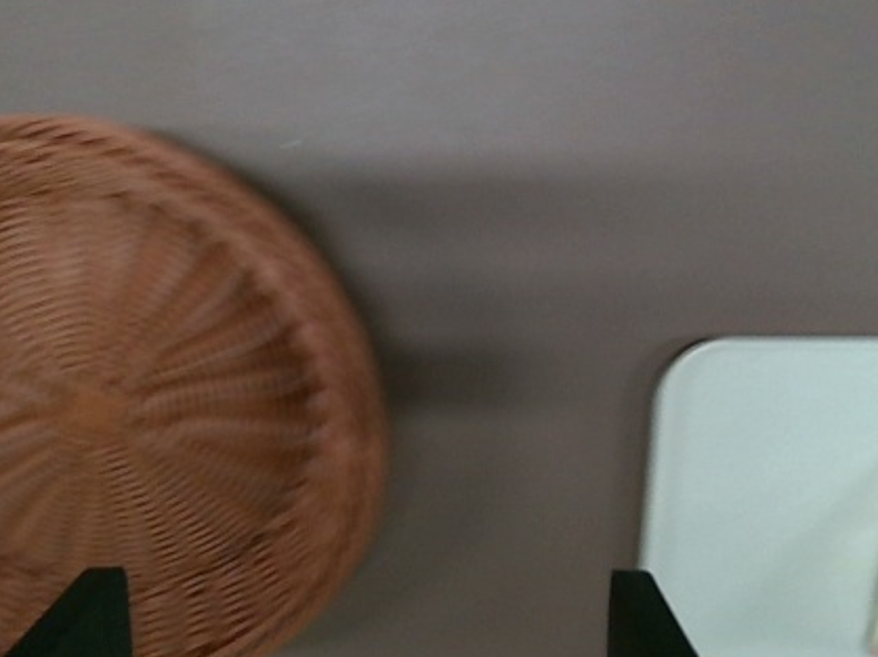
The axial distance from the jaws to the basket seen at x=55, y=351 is 25.4 cm.
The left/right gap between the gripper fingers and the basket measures 18.1 cm to the left.
